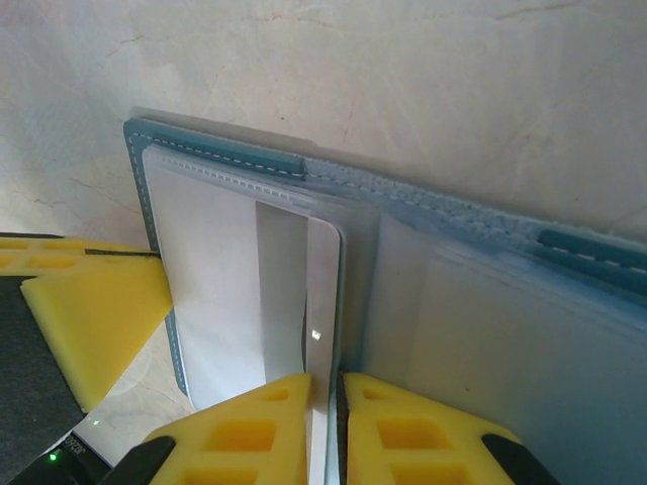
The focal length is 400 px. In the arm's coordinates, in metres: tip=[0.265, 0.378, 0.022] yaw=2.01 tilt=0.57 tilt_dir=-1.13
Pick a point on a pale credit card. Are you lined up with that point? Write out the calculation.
Pale credit card: pixel (321, 293)
Where the gripper would land: (325, 393)
Offset right in the image ≈ -0.002 m
Offset up in the image ≈ 0.027 m
Image right, in the arm's axes = (cos(yaw), sin(yaw)) = (cos(2.01), sin(2.01)) = (-0.425, 0.905)
Image up, in the arm's axes = (-sin(yaw), cos(yaw)) = (-0.905, -0.425)
Move = offset right · image right + offset up · image up = -0.002 · (-0.425, 0.905) + 0.027 · (-0.905, -0.425) = (-0.024, -0.013) m
Goal = tip + move = (0.265, 0.378) + (-0.024, -0.013) = (0.241, 0.365) m
Distance to move = √((-0.024)² + (-0.013)²) = 0.027 m
Lined up (within 0.02 m)? 0.027 ≥ 0.02, so no
